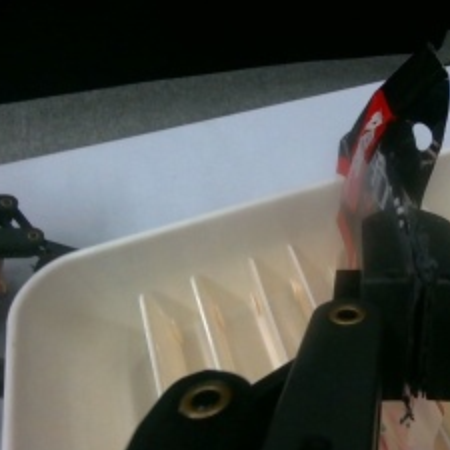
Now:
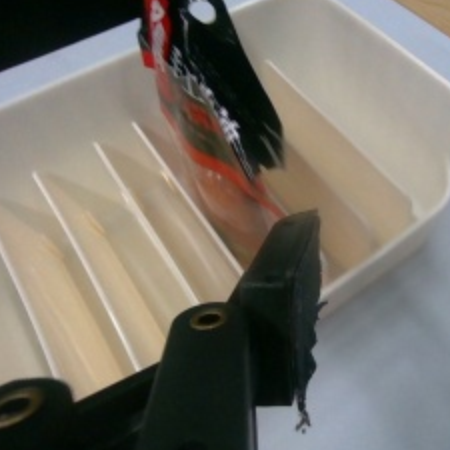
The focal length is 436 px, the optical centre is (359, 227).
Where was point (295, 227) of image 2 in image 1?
on the gripper
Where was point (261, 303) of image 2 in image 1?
on the gripper
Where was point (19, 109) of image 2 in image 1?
[202, 226]
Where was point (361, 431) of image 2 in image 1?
out of view
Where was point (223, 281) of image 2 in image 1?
hidden
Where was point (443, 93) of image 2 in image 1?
out of view
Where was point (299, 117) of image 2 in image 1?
hidden
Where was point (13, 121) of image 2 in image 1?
[193, 235]
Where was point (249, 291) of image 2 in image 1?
on the gripper
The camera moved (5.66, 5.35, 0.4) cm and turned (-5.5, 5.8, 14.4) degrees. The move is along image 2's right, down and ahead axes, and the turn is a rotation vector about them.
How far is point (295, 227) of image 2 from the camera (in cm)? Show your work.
Match in image 1: it moves with the camera, so can't triangulate
Estimated depth ≈ 9.3 cm
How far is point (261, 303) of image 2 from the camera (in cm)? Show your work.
Match in image 1: it moves with the camera, so can't triangulate
Estimated depth ≈ 7.2 cm
